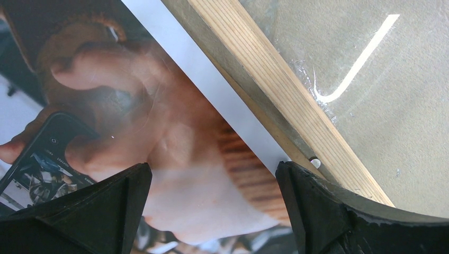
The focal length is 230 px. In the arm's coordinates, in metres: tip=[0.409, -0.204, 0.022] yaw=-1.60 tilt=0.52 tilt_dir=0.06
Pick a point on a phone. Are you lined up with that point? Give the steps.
Phone: pixel (41, 178)
Spot straight below the gripper: (217, 162)
Error right in the image ≈ -0.126 m
Error up in the image ≈ -0.016 m
Image right, in the arm's axes = (cos(yaw), sin(yaw)) = (cos(-1.60), sin(-1.60)) = (-0.029, -1.000)
Image up, in the arm's axes = (-sin(yaw), cos(yaw)) = (1.000, -0.029)
Move = error right × image right + error up × image up = -0.126 × (-0.029, -1.000) + (-0.016) × (1.000, -0.029) = (-0.012, 0.126) m
Goal = tip + move = (0.409, -0.204) + (-0.012, 0.126) = (0.397, -0.078) m
Distance to move = √((-0.012)² + 0.126²) = 0.127 m
Lined up (within 0.02 m)? 0.127 ≥ 0.02, so no
